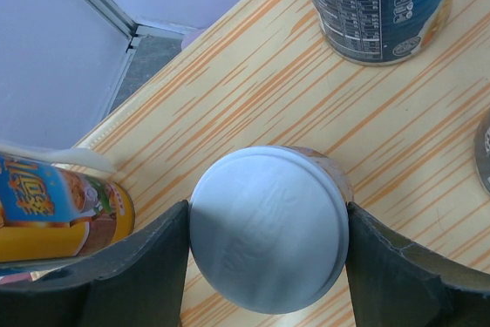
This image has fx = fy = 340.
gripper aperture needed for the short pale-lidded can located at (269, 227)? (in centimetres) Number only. 6.3
